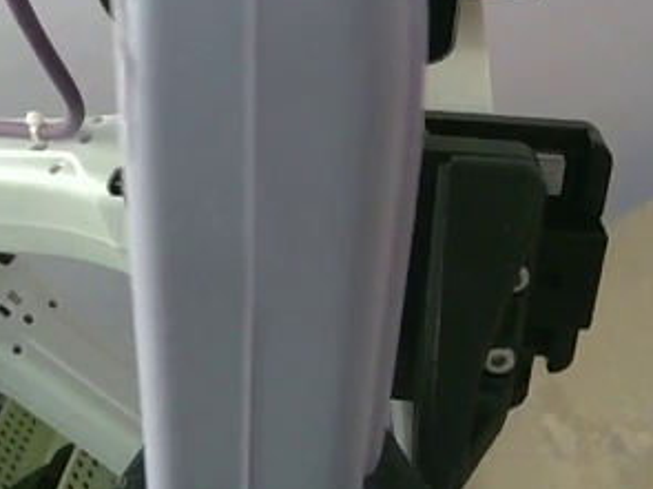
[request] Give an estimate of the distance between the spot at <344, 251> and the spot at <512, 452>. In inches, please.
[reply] 23.6 inches
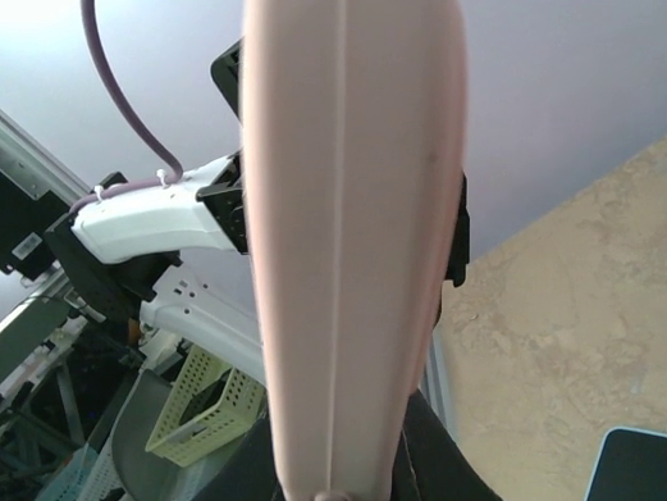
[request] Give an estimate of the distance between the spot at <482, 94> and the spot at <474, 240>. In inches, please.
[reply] 9.2 inches
